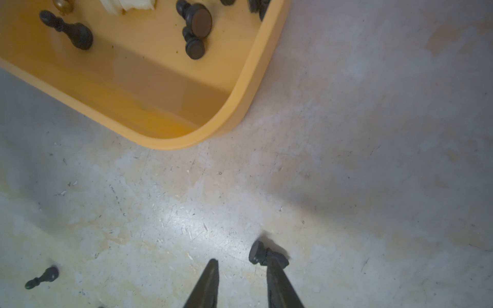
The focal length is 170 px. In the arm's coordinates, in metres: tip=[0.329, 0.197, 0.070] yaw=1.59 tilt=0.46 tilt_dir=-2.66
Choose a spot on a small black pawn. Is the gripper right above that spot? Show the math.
Small black pawn: at (77, 32)
Going straight down, the gripper lands at: (258, 220)
Offset right in the image ≈ -0.167 m
Offset up in the image ≈ 0.156 m
Image right, in the arm's axes = (cos(yaw), sin(yaw)) = (cos(1.59), sin(1.59)) = (-0.019, 1.000)
Image up, in the arm's axes = (-sin(yaw), cos(yaw)) = (-1.000, -0.019)
Move = offset right × image right + offset up × image up = -0.167 × (-0.019, 1.000) + 0.156 × (-1.000, -0.019) = (-0.153, -0.170) m
Goal = tip + move = (0.329, 0.197) + (-0.153, -0.170) = (0.176, 0.027) m
Length of the move = √((-0.153)² + (-0.170)²) = 0.229 m
Lined up (within 0.02 m)? 0.229 ≥ 0.02, so no
